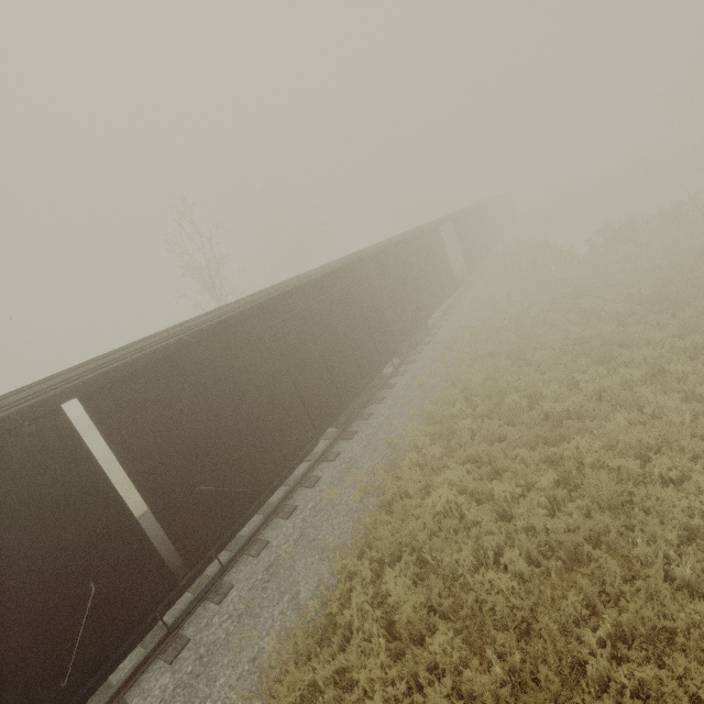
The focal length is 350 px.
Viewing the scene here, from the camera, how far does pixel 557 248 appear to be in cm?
2150

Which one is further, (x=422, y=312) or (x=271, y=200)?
(x=271, y=200)

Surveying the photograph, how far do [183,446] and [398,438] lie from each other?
19.4 feet

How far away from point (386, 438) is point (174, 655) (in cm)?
617

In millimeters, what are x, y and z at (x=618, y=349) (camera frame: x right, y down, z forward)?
(7803, -80, 10297)

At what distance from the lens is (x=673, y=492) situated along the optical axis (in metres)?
5.72

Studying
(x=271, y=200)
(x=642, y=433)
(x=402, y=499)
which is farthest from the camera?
(x=271, y=200)

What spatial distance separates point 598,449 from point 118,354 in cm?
927

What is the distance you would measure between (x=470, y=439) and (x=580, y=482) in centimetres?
293

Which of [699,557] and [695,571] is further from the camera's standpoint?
[699,557]

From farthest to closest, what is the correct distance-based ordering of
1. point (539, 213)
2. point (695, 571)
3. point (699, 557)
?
point (539, 213), point (699, 557), point (695, 571)

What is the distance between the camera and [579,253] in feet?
84.4

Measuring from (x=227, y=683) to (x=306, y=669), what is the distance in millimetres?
1282

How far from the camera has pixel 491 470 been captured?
7879mm

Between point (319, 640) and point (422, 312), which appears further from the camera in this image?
point (422, 312)

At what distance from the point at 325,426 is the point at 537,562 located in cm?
526

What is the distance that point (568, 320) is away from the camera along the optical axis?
13.5 metres

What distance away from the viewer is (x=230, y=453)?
6820 mm

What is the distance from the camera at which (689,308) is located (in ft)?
35.8

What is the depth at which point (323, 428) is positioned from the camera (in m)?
9.09
